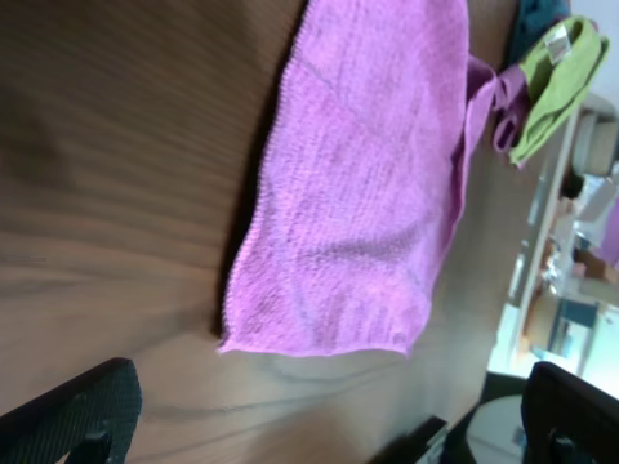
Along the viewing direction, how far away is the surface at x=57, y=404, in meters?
0.07 meters
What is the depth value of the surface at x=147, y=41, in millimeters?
145 millimeters
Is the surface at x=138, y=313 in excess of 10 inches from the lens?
no
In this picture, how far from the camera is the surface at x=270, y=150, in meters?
0.20 meters
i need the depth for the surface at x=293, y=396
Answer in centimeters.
28 centimeters
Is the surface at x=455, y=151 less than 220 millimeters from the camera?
no
